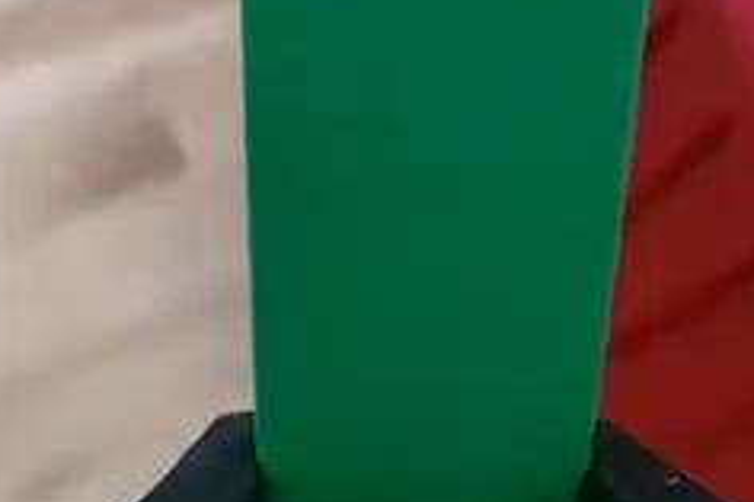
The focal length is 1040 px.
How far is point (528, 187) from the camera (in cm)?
8.0
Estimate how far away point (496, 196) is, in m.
0.081
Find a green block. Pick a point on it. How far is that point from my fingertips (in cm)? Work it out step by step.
Where the fingertips would meet: pixel (411, 470), depth ≈ 11.0 cm
Green block: pixel (439, 39), depth ≈ 7.7 cm
Forward = object depth - fingertip depth = 7.7 - 11.0 = -3.3 cm
Right of the fingertips ≈ -0.1 cm
Down from the fingertips ≈ -3.7 cm
Distance = sqrt(forward^2 + right^2 + down^2) = sqrt((-3.3)^2 + (-0.1)^2 + (-3.7)^2) = 5.0 cm
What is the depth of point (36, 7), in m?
0.394
